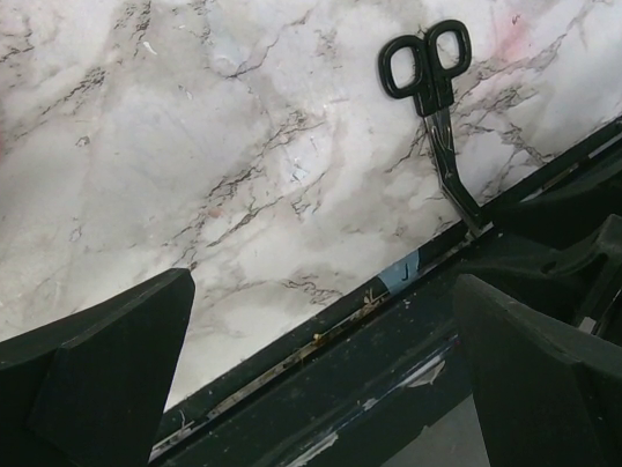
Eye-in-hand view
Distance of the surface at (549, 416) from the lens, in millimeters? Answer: Maybe 79 mm.
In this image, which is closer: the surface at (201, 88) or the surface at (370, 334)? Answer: The surface at (201, 88) is closer.
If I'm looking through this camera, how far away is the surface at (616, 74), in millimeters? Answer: 323 mm.
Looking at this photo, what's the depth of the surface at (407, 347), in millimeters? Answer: Estimated at 328 mm.
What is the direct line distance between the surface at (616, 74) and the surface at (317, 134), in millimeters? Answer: approx 247 mm
